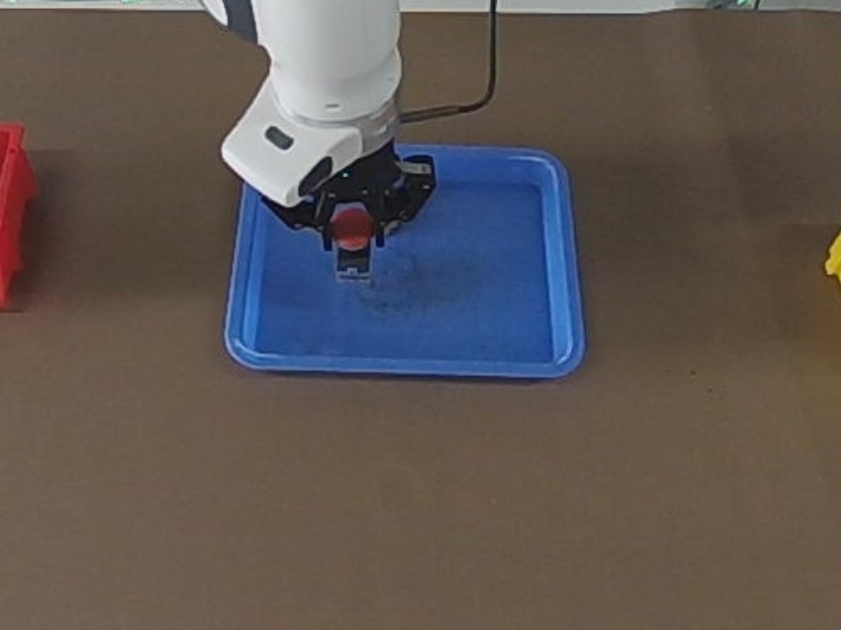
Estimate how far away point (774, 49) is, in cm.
120.9
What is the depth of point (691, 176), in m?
1.11
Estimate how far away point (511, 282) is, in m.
1.02
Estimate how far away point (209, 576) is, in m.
0.86
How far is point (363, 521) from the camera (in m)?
0.88
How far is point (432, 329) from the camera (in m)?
0.99
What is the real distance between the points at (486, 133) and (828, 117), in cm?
38.3
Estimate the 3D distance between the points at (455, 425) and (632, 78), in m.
0.48
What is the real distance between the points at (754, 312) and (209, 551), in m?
0.56
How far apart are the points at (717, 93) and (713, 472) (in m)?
0.45
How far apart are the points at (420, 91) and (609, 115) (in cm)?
21.3
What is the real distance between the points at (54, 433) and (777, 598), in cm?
63.3
